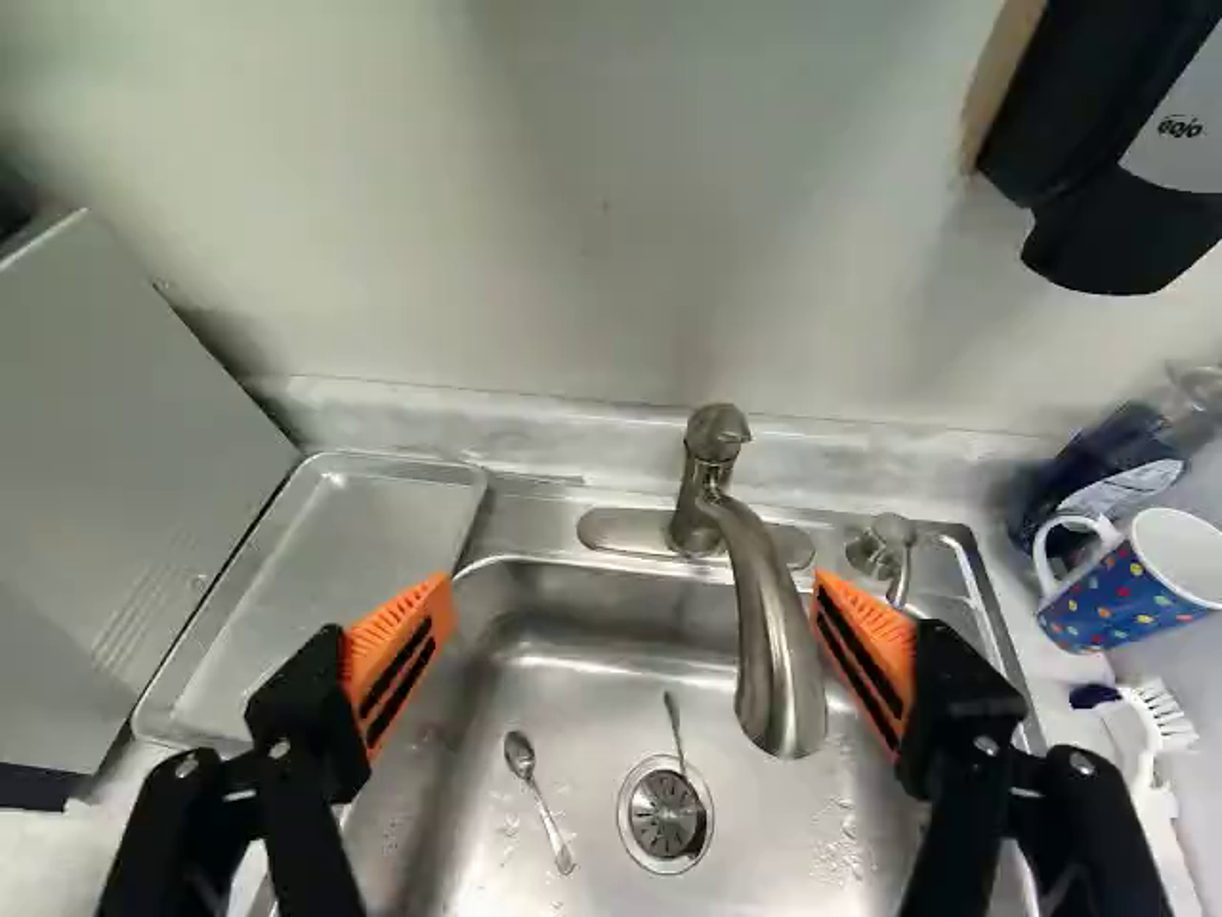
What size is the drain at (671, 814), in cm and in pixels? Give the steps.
Physical span ≈ 11.0 cm
Opposite edges: (619, 814), (711, 814)
Span in pixels = 711 − 619 = 92 px
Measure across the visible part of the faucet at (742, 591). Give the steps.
Physical span ≈ 24.3 cm
Opposite edges: (689, 420), (794, 758)
Span in pixels = √((794 − 689)² + (758 − 420)²) = 354 px
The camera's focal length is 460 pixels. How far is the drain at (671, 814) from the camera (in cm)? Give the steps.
Depth = focal length × physical span / span in pixels = 460 × 11.0 / 92 = 55.0 cm
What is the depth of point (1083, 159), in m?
0.22
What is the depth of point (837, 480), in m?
0.52
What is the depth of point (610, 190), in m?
0.34
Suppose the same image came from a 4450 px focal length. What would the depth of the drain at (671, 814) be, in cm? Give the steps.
Depth = focal length × physical span / span in pixels = 4450 × 11.0 / 92 = 532.1 cm
